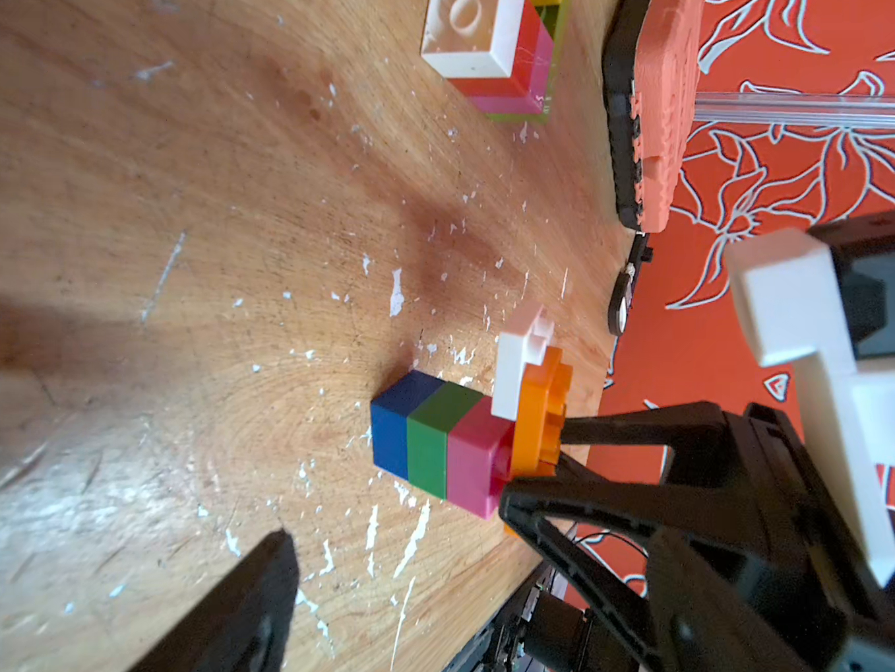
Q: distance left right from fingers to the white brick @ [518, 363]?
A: right: 0.7 inches
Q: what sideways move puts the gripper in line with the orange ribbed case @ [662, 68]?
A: right: 6.2 inches
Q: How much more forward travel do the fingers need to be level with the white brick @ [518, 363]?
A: 2.6 inches
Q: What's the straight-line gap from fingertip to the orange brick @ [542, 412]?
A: 2.7 inches
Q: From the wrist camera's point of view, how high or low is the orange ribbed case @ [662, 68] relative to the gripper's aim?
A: up: 3.2 inches
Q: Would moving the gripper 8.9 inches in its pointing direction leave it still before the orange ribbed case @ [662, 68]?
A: yes
